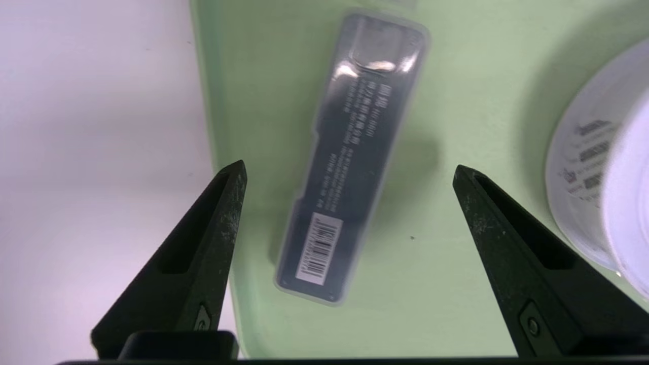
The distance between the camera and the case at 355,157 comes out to 14.2 cm.
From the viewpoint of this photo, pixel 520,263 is 8.1 cm away.
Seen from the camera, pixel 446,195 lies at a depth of 14.7 cm.
